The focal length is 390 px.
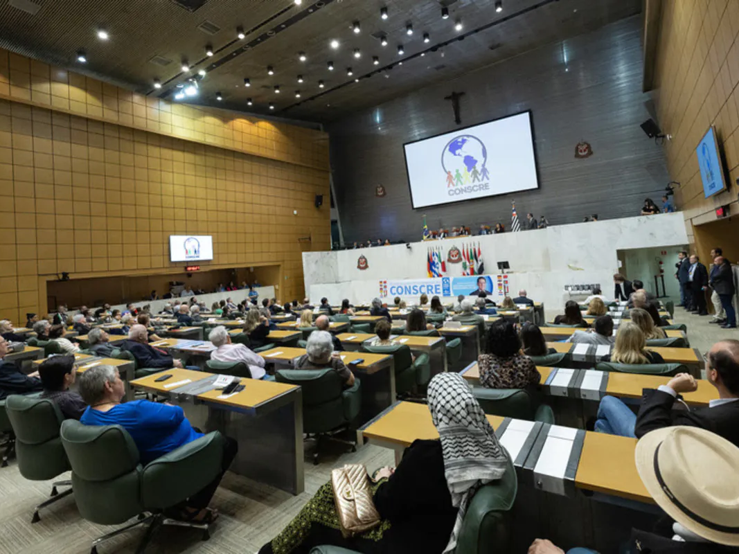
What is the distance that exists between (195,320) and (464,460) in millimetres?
8590

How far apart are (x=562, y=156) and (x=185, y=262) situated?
1475 cm

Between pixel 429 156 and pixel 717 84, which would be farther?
pixel 429 156

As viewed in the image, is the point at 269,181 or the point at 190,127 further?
the point at 269,181

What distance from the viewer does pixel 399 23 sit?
12.2 metres

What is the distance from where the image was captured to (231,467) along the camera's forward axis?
3.29 m

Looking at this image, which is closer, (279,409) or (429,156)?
(279,409)

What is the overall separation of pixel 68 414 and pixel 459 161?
1584 cm

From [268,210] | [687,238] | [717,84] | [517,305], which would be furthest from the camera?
[268,210]

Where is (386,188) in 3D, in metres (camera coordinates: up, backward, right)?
(4.25, -18.86, 0.85)

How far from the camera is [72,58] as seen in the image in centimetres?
1246

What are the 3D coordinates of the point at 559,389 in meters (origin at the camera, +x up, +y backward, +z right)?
(-0.70, -2.41, 1.18)

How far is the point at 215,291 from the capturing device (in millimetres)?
16975

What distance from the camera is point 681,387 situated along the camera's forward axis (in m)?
1.70

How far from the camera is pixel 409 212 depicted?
60.0 feet

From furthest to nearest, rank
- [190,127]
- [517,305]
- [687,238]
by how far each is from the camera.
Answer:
[190,127] → [687,238] → [517,305]

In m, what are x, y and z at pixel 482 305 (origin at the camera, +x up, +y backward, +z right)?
(-0.55, -7.48, 2.17)

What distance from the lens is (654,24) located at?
9.17 meters

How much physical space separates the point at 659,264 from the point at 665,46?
652cm

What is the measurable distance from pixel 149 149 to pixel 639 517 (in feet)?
55.1

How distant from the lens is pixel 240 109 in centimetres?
1782

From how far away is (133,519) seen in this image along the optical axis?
8.69 ft

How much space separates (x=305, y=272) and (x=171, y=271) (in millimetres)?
5281
